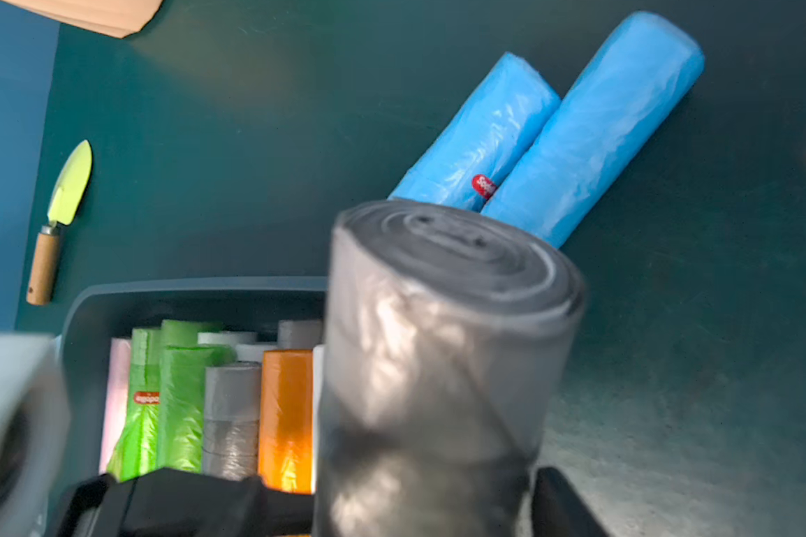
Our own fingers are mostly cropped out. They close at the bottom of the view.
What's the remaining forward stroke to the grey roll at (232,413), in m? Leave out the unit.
0.143

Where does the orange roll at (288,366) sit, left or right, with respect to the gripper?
left

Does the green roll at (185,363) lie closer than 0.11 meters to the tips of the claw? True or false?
False.

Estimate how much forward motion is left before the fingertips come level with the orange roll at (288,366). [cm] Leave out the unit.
14.3

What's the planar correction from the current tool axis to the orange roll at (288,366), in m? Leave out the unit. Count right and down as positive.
-0.055, 0.085

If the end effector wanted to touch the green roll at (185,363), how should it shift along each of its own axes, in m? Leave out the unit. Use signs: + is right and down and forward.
-0.129, 0.110, 0.175

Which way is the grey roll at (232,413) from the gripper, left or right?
left

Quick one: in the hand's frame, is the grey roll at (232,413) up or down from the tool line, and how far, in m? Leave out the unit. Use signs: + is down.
0.118

